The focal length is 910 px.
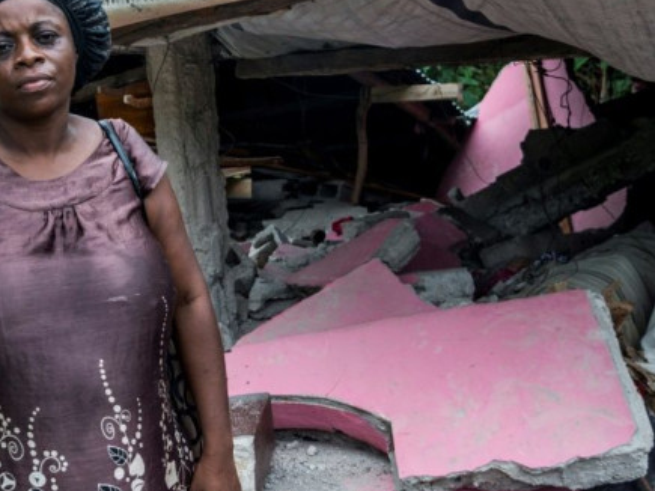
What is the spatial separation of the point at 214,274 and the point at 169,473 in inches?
142

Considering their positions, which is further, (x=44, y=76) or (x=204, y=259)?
(x=204, y=259)

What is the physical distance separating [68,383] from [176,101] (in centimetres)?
367

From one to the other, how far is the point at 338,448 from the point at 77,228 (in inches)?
102

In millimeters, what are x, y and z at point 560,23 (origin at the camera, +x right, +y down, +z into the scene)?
(944, -902, 3761)

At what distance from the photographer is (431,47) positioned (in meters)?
5.42

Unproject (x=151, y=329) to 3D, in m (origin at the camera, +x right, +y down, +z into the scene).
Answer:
(-0.33, 0.16, 1.68)

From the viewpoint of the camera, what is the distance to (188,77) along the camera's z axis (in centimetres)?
513

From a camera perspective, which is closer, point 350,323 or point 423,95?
point 350,323

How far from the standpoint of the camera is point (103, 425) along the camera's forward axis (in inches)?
63.8

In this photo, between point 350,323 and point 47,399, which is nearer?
point 47,399

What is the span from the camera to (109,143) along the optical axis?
1.74 metres

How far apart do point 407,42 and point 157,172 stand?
9.82 ft

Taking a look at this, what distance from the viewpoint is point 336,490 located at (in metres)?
3.64

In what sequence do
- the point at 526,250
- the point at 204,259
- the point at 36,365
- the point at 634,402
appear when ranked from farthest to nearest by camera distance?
the point at 526,250
the point at 204,259
the point at 634,402
the point at 36,365

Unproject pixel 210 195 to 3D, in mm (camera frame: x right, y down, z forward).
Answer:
(-689, -296, 5322)

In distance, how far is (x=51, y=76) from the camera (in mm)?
1617

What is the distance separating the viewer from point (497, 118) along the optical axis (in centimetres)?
1157

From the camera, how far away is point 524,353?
383 centimetres

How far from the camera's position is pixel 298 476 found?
375 centimetres

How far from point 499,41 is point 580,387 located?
2.44 meters

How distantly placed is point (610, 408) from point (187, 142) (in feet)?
9.15

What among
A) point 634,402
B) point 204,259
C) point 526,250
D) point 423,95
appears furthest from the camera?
point 423,95
